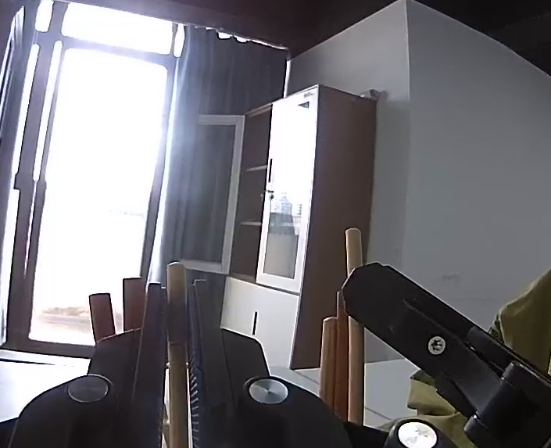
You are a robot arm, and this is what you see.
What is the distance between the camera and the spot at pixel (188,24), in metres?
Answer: 3.193m
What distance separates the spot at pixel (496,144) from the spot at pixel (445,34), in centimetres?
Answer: 73.8cm
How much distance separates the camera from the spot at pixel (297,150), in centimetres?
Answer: 258.5cm
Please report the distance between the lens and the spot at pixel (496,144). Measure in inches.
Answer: 108.8in
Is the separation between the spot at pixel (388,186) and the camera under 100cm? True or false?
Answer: false
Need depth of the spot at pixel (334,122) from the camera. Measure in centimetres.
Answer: 250.0cm
